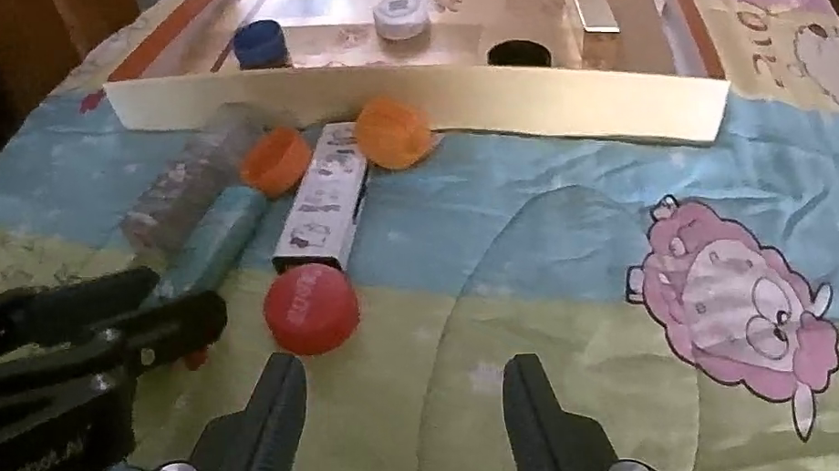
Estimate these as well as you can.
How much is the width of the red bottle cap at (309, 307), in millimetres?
Just about 29 millimetres.

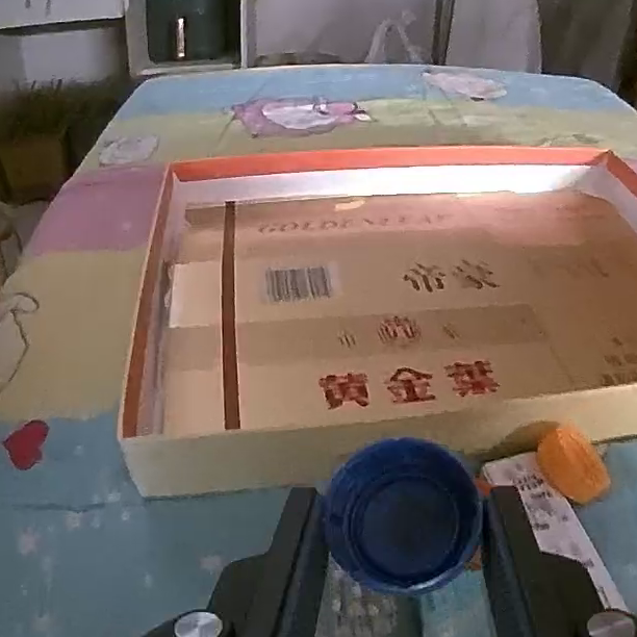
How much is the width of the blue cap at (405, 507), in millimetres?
Just about 29 millimetres.

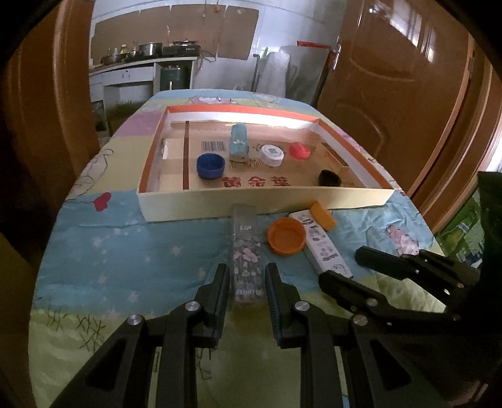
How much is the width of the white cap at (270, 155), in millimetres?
Just about 29 millimetres.

